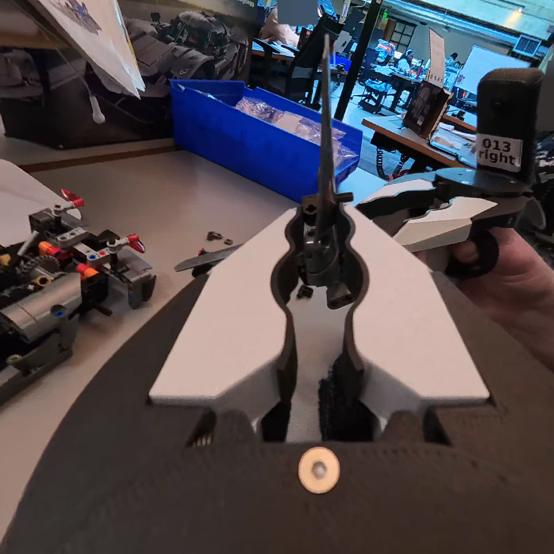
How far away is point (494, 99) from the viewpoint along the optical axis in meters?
0.216

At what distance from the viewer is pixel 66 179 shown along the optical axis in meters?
0.420

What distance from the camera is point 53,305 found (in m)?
0.230

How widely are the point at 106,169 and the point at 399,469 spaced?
506mm

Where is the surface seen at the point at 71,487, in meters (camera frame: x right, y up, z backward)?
(-0.031, -0.032, -0.060)

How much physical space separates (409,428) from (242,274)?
0.058 metres

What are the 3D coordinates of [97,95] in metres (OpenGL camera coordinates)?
(-0.241, 0.254, -0.464)

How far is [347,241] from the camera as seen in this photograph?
105mm

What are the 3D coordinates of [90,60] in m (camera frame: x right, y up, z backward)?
(-0.153, 0.183, -0.281)

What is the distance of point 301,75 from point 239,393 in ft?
9.127

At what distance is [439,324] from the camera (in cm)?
7.5

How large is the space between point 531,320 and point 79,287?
36.5 centimetres

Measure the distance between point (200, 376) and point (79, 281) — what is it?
210 millimetres

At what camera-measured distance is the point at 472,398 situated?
6.1 cm

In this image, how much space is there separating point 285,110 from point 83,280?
1.738 ft

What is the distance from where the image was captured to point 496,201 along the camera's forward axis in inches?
8.39

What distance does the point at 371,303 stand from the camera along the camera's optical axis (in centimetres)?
8.3

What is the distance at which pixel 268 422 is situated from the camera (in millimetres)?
246
